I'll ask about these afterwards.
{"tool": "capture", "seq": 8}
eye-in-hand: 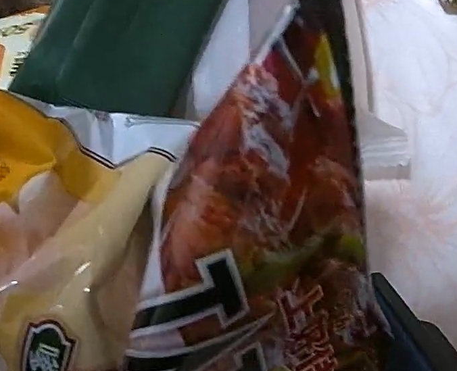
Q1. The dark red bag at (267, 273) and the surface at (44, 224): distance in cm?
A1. approx 3.9 centimeters

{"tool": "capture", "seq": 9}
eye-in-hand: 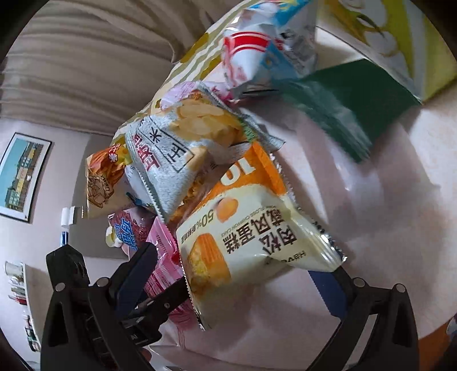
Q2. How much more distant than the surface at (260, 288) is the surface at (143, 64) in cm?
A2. My estimate is 68.6 centimeters.

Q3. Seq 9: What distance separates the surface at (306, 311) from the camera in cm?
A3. Roughly 9.7 centimeters from the viewpoint.

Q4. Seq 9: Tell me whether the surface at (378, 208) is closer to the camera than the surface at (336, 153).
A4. yep

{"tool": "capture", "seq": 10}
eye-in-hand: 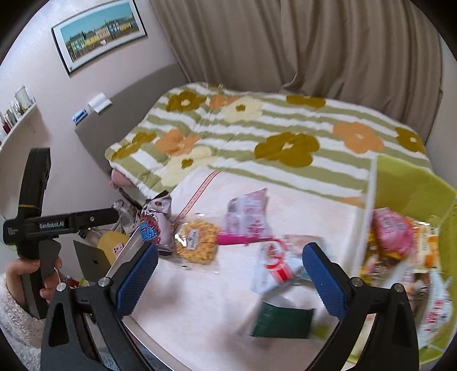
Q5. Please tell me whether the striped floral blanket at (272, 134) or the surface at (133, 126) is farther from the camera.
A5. I think the surface at (133, 126).

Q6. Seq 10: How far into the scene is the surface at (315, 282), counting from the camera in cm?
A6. 8.6 centimeters, roughly.

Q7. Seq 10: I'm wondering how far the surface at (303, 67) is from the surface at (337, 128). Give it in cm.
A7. Just about 52.4 centimeters.

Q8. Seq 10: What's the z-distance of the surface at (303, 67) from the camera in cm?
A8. Maybe 79.6 centimeters.

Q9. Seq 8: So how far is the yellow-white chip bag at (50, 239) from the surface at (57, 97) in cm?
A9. Best guess: 4.1 centimeters.

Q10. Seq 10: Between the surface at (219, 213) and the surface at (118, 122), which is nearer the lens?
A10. I'd say the surface at (219, 213).

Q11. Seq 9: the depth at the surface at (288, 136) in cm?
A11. Close to 12.8 centimeters.

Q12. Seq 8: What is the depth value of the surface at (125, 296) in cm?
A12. I'd estimate 6.4 centimeters.

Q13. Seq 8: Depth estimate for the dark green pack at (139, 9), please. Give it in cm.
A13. About 10.0 centimeters.

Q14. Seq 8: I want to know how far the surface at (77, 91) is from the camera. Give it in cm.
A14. Looks like 9.4 centimeters.

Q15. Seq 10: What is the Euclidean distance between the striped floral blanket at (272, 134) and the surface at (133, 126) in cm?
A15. roughly 83.1 centimeters

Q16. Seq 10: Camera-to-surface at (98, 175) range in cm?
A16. Approximately 84.8 centimeters.

